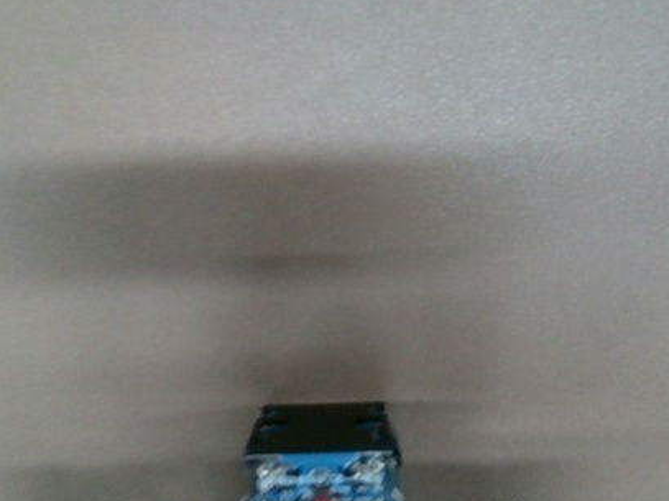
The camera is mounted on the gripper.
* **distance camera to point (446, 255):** 15.8 cm
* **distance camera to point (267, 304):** 16.2 cm
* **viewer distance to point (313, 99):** 15.4 cm
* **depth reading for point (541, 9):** 14.9 cm
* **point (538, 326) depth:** 16.0 cm
